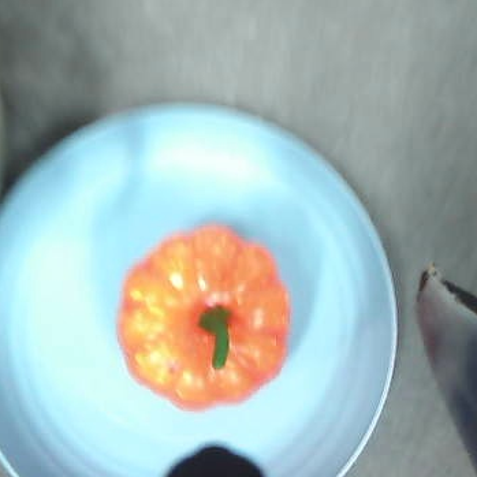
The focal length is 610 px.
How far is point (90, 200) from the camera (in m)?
0.322
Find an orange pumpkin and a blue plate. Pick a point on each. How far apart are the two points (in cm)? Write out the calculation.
Orange pumpkin: at (204, 315), depth ≈ 25.0 cm
Blue plate: at (71, 424), depth ≈ 28.9 cm
Offset across the image ≈ 8.6 cm
Depth offset = 28.9 − 25.0 = 3.9 cm
Total distance = √(offset across the image² + depth offset²) = √(8.6² + 3.9²) = 9.4 cm
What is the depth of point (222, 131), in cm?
32.0
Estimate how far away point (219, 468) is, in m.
0.282
